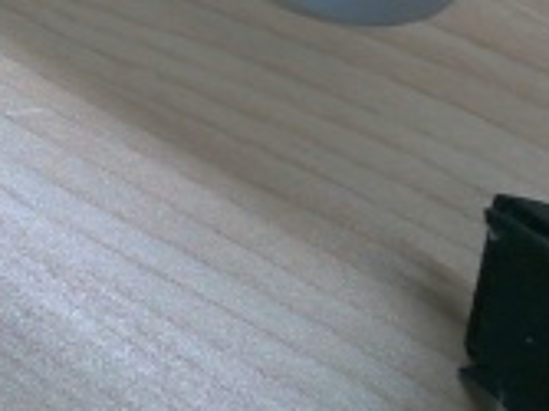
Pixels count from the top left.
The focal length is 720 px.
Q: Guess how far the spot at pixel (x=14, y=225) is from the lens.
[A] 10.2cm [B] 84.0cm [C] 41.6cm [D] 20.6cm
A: A
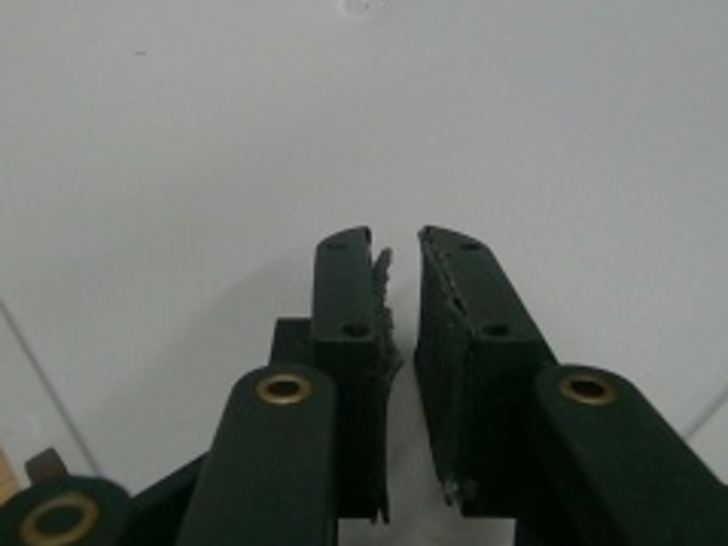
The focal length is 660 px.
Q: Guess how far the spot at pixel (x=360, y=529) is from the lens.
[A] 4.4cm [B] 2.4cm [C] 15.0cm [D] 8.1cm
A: D
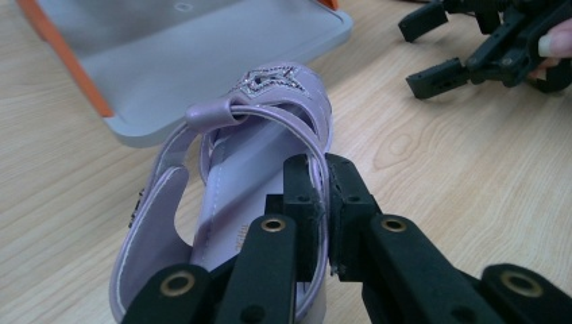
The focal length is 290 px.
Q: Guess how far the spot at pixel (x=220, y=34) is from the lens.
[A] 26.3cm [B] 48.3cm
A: A
